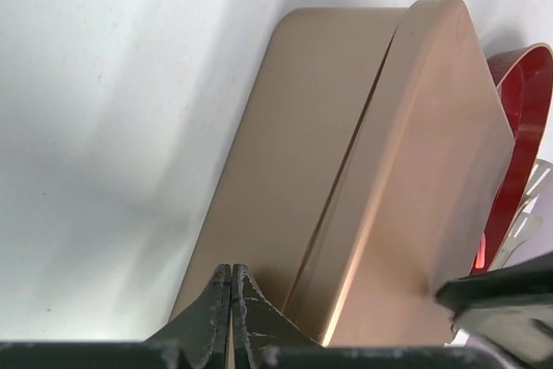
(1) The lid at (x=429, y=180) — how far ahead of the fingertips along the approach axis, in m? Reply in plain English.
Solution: 0.031 metres or so.
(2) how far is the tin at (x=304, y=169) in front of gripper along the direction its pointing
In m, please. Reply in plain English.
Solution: About 0.025 metres, forward only.
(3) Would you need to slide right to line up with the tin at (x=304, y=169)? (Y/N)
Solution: Y
